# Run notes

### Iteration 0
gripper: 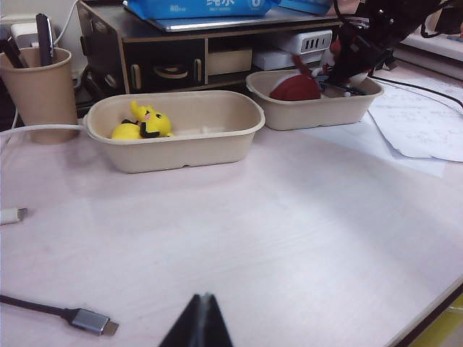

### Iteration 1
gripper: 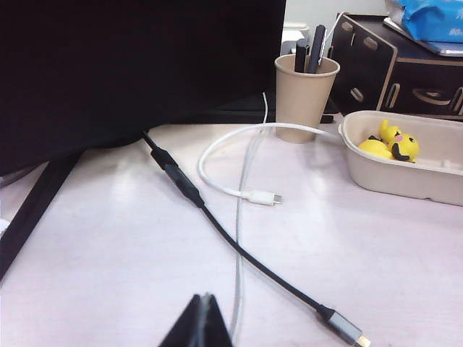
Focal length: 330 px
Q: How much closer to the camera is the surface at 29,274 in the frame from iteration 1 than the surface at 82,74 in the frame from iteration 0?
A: 11.0 inches
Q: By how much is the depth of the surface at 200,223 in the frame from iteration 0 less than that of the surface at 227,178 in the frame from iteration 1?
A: 2.2 inches
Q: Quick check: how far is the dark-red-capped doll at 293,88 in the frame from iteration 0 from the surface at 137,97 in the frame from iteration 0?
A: about 7.4 inches
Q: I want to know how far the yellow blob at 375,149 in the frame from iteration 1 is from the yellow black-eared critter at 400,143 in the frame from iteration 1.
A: about 1.0 inches
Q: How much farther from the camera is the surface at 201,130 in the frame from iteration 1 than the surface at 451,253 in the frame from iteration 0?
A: 5.8 inches
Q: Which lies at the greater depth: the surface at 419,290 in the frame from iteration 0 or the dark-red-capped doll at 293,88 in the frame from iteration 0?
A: the dark-red-capped doll at 293,88 in the frame from iteration 0
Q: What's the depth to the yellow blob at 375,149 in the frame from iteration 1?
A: about 13.2 inches
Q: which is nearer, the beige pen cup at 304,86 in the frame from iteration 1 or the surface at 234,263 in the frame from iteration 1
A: the surface at 234,263 in the frame from iteration 1
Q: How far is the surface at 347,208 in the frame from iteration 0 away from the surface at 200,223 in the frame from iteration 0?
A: about 5.6 inches
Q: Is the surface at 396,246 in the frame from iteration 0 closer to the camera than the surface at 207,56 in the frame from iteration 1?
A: yes
